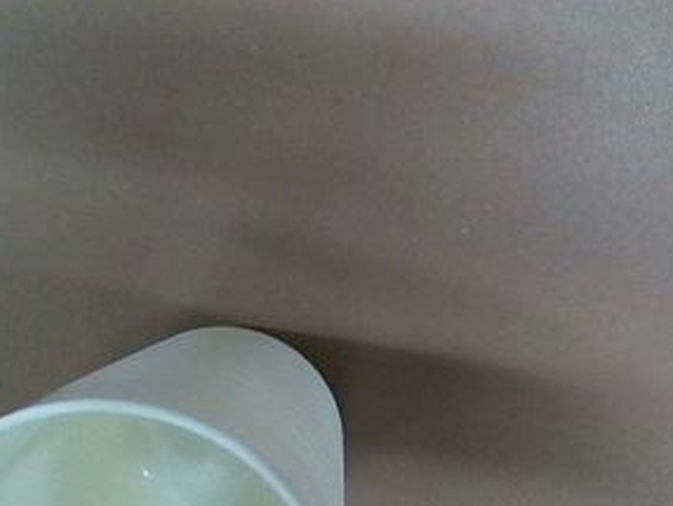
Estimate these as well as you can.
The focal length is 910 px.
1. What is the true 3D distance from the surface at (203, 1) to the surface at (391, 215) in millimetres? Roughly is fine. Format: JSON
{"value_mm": 66}
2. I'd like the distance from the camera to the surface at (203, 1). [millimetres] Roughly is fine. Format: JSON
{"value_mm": 215}
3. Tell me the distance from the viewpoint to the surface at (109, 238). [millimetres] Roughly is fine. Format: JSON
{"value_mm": 229}
